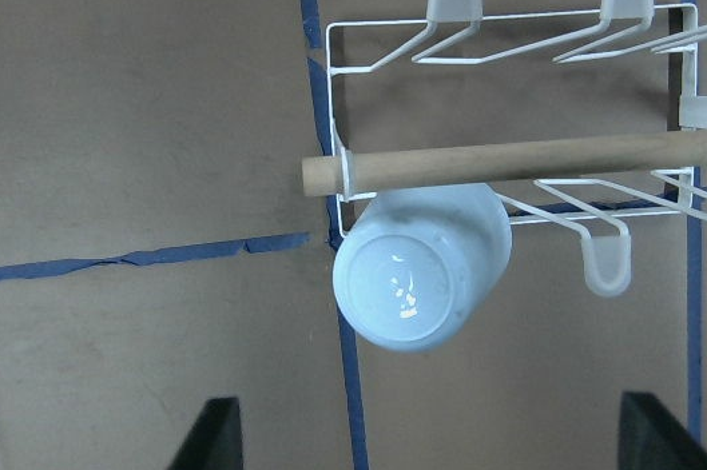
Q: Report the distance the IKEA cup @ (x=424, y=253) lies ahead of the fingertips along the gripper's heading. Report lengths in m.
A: 0.064 meters.
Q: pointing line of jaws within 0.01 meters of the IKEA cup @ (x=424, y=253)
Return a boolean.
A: False
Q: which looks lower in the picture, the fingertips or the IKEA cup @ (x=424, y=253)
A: The fingertips.
